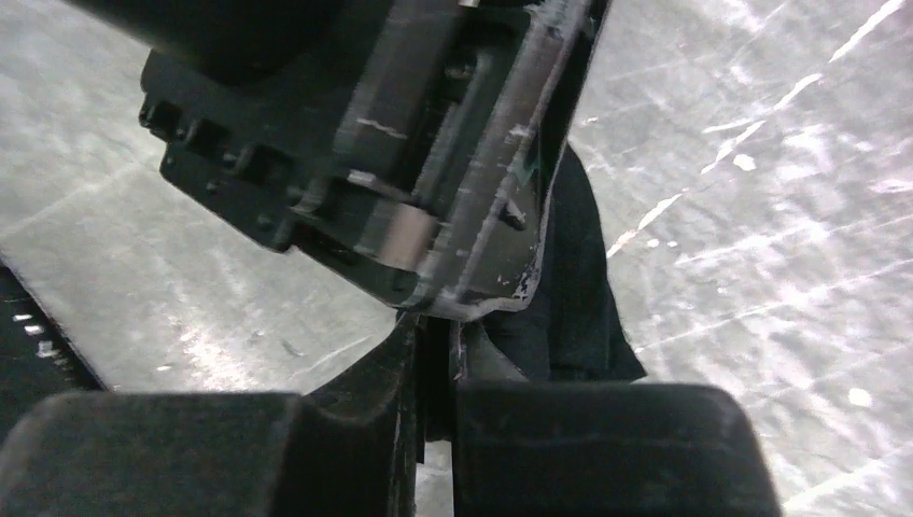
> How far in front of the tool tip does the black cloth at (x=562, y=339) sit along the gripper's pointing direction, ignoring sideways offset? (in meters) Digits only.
0.006
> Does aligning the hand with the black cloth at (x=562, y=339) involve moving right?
yes
